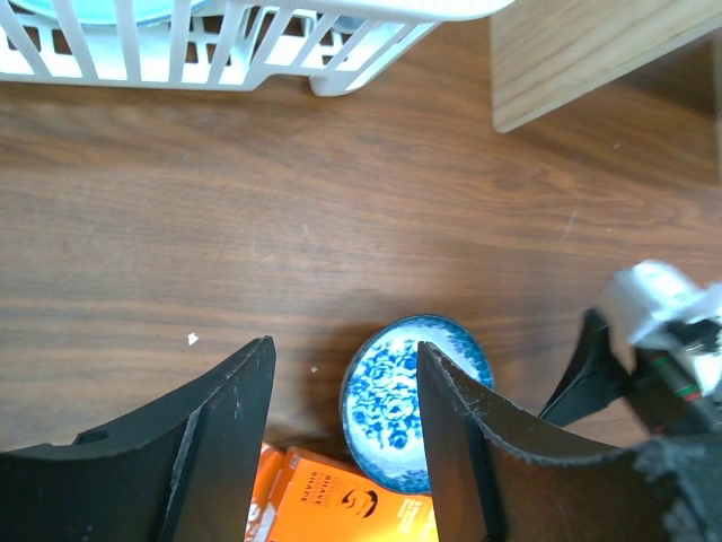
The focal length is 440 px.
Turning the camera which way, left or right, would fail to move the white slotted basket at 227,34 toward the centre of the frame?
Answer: right
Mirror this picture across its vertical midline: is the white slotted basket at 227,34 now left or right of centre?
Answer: right
